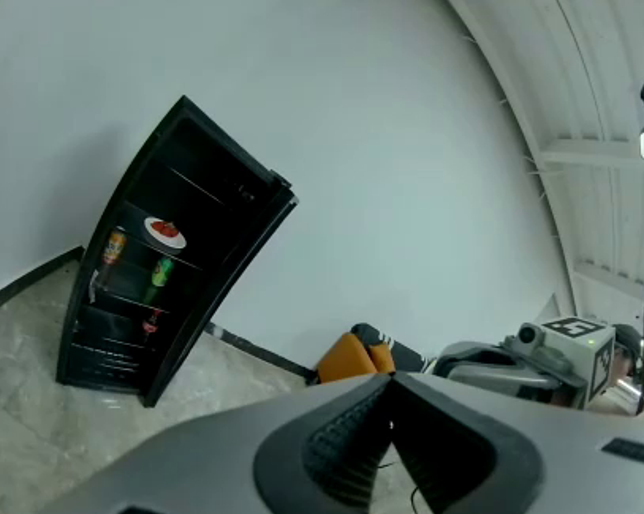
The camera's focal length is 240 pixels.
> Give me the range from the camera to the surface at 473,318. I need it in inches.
Approx. 77.2 in
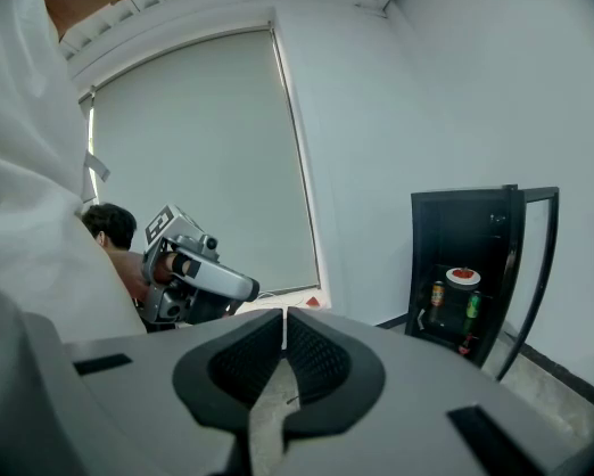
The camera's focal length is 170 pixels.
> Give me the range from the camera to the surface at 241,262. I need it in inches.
Approx. 42.4 in
